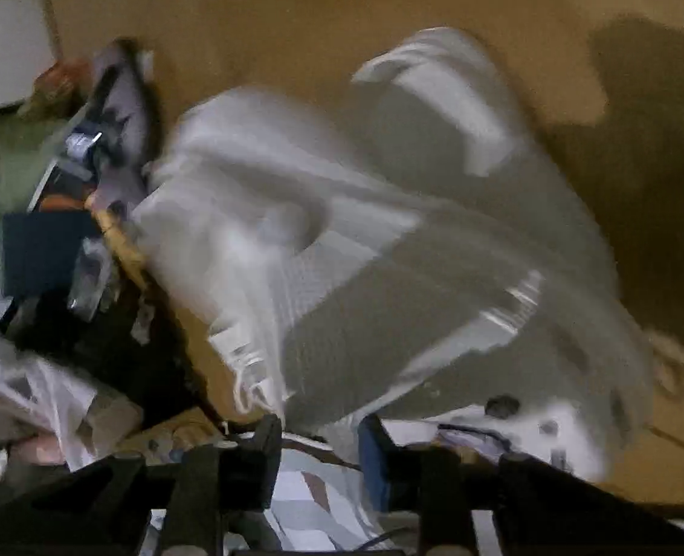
The distance between the lens and point (349, 9) is 340 millimeters.
The distance from the camera to point (54, 264) is 809 millimeters.
Point (211, 407) has a depth from the camera of 777 millimeters.
Point (191, 41) is at a depth of 535 millimeters.
The range from the camera to point (338, 78) is 373 millimeters.
A straight line from point (349, 9) to point (26, 112) would be 916 millimeters long.
The distance between the lens and point (26, 112) is 835 millimeters.
